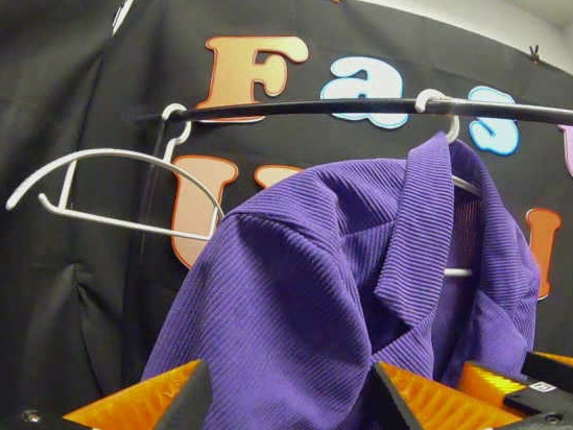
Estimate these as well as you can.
Operator: Range to the black rail @ (380, 108), in centimetres? Just the number.
Robot: 30.5
Operator: what is the distance from camera to the spot at pixel (503, 140) minus the distance to the purple corduroy jacket @ (308, 299)
(Unit: centimetres) Just the number.
Robot: 60.7
Operator: Which is the far one, the spot at pixel (31, 249) or the spot at pixel (487, 79)?
Robot: spot at pixel (487, 79)
Operator: ok so the spot at pixel (178, 413) and the spot at pixel (243, 58), which one is further away from the camera in this shot
Robot: spot at pixel (243, 58)
Operator: What's the depth of the spot at pixel (205, 353) in this frame, in centimetres? Just the number.
Robot: 17.1
Operator: Give me the depth of the spot at pixel (307, 352). (Unit: centimetres) Just the number.
Robot: 19.2
Operator: What is the direct line distance between the purple corduroy jacket @ (308, 299) and the black rail @ (380, 108), in centimetres? Just the number.
Robot: 22.4
